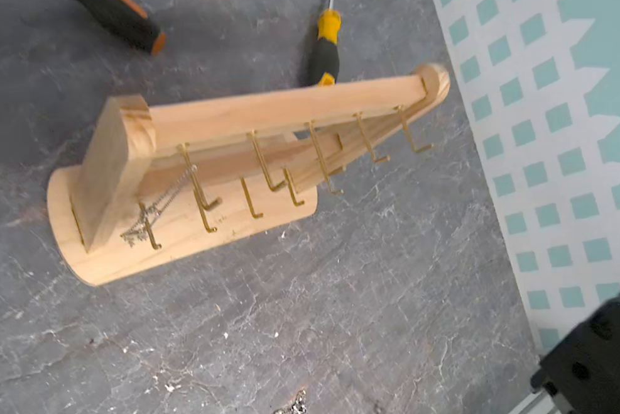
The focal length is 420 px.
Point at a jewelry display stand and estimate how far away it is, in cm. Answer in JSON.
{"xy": [227, 119], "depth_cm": 20.3}
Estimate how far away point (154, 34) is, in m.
0.363
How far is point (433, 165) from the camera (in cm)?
57.5
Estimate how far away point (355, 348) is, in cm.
45.7
